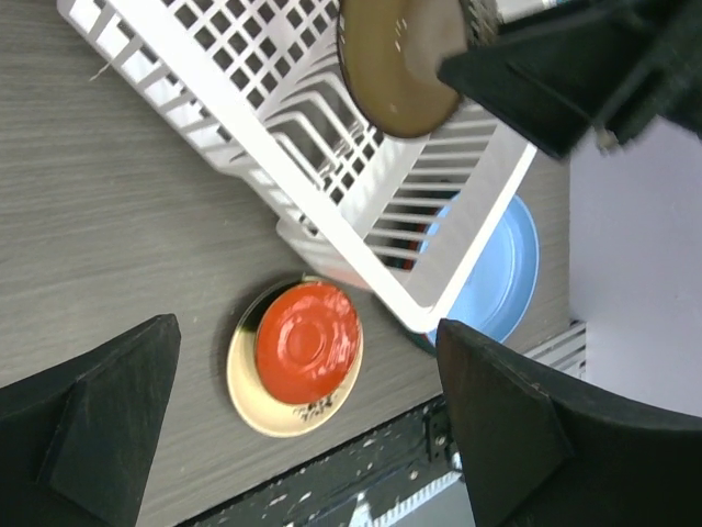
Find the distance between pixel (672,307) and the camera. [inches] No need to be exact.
29 inches
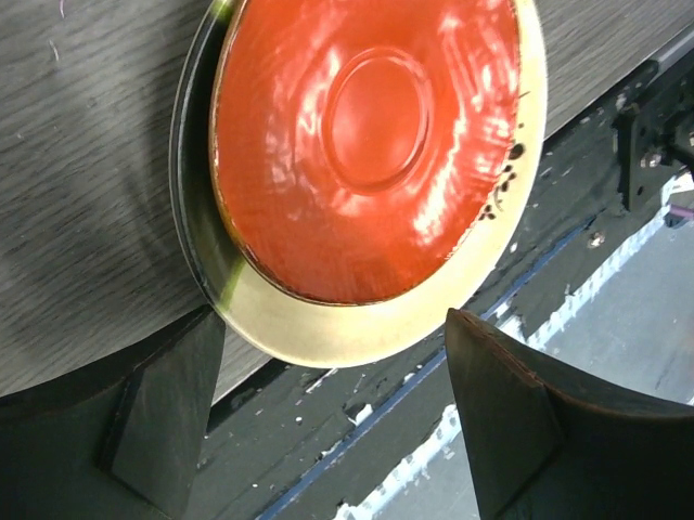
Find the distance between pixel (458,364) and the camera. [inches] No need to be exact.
5 inches
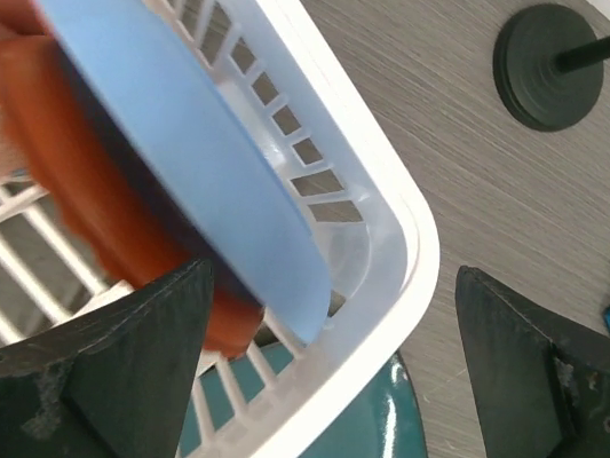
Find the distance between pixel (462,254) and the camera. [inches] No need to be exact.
16 inches
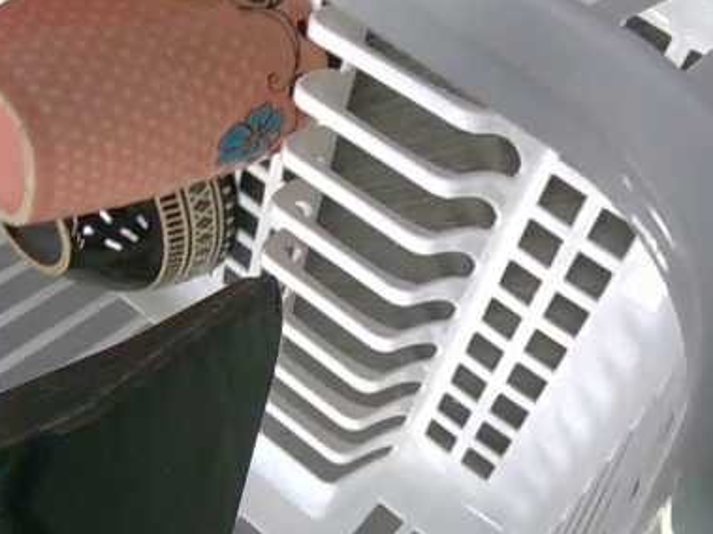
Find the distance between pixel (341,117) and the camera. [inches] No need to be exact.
12 inches
